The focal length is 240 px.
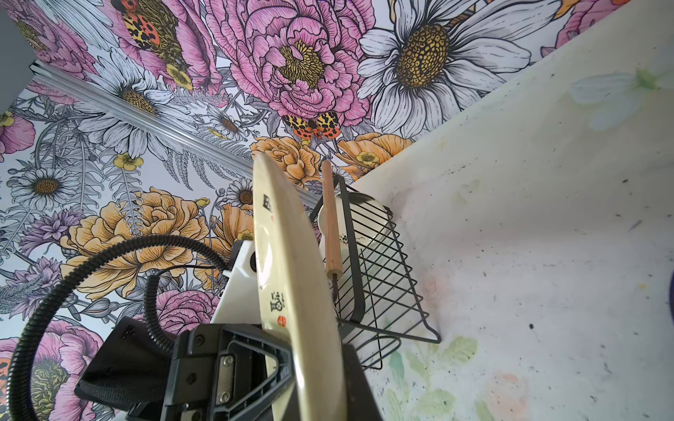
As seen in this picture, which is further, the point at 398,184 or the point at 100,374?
the point at 398,184

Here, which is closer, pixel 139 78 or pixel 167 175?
pixel 139 78

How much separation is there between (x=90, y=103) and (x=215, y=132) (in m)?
0.36

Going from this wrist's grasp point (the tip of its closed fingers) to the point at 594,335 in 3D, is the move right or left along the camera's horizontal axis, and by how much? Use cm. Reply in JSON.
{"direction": "right", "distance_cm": 23.0}

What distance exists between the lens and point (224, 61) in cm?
51.2

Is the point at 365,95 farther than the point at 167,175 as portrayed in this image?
No

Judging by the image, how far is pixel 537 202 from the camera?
278 millimetres

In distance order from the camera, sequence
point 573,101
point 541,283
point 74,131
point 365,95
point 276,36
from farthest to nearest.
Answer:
1. point 74,131
2. point 365,95
3. point 276,36
4. point 573,101
5. point 541,283

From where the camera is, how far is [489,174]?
0.35 metres

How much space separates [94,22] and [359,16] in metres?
0.59

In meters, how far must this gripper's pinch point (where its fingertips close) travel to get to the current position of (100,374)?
0.22

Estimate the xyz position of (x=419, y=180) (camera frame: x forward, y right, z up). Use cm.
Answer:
(48.8, 18.5, 8.2)

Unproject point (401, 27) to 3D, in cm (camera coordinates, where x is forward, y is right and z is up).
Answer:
(36.4, 11.0, 28.3)

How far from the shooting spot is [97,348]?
623mm

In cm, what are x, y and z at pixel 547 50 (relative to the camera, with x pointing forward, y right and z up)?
(34.3, 31.5, 23.5)

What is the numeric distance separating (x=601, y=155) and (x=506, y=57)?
211 millimetres

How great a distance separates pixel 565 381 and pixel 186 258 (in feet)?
2.82

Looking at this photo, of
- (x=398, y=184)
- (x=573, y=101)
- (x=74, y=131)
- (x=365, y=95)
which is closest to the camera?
(x=573, y=101)

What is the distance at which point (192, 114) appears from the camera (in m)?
0.71

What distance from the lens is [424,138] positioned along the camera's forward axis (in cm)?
52.5

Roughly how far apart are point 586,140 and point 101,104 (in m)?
1.11

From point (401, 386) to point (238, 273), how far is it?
302 mm

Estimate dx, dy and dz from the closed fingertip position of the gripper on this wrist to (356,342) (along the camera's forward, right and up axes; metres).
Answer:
(0.393, 0.056, -0.180)

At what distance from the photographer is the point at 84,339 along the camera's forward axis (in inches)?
24.29

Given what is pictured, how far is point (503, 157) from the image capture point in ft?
1.11

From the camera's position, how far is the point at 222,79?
1.835 feet

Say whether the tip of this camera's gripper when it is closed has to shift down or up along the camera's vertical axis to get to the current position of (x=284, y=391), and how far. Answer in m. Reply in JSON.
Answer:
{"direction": "down", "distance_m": 0.045}
